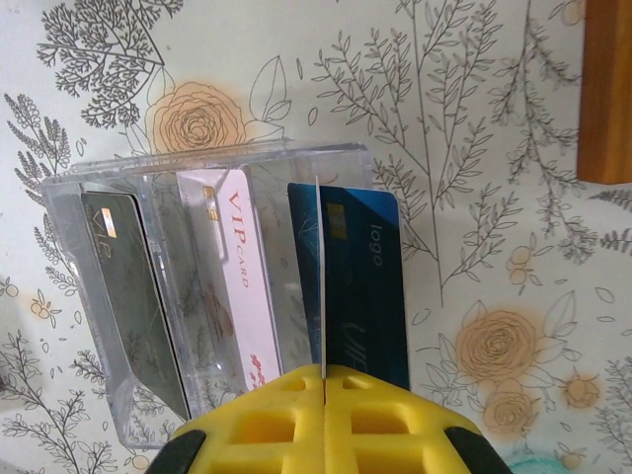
What is the distance between the white card at (x=242, y=276) and the wooden block at (x=604, y=90), measured point to point (inches)? No need to be exact.
6 in
Of the dark card at (x=128, y=286) and the blue card at (x=360, y=286), which is a longer way from the camera?
The dark card
How far away from the viewer does pixel (x=598, y=278) sit (inches)? No need to be exact.
7 in
please estimate depth for the white card at (x=242, y=276)
Measure in inches. No need to be exact.
5 in
What depth would a depth sensor at the camera report for the wooden block at (x=604, y=90) (inches)? No need to be exact.
6 in
Is the camera closer to pixel (x=263, y=355) than to pixel (x=521, y=391)? True or false?
True
What is the distance between the camera and pixel (x=510, y=144) (inches)? No need to be exact.
7 in
